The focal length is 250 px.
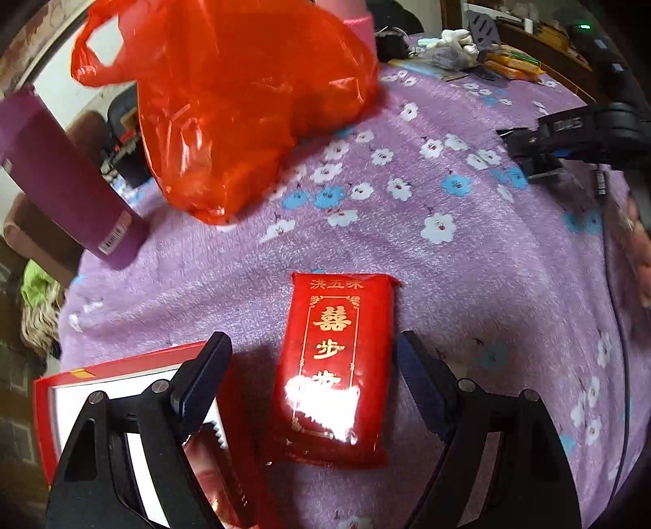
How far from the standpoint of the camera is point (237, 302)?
148mm

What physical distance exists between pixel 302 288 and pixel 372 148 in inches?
5.39

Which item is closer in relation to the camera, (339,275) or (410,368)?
(410,368)

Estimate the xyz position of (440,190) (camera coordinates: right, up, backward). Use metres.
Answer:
(0.091, 0.055, -0.158)

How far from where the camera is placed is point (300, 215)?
174 millimetres

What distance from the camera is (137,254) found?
198 mm

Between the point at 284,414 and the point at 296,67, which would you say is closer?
the point at 284,414

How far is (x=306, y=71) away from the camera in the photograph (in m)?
0.17

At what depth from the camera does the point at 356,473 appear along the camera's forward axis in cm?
9.1

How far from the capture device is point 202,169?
15.6 cm

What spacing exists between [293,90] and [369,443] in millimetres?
235

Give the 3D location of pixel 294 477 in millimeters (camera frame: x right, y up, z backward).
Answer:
(-10, -109, -95)

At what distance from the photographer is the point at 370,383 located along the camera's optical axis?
99 mm

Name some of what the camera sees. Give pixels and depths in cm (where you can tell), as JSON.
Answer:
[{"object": "red packet", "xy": [336, 366], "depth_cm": 10.6}, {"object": "red box", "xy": [45, 403]}, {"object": "red bag", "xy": [236, 94], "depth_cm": 14.2}]

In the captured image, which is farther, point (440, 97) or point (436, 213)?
point (440, 97)

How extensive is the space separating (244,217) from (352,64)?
17.4 centimetres

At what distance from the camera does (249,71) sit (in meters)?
0.14

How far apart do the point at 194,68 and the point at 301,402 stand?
0.21 meters
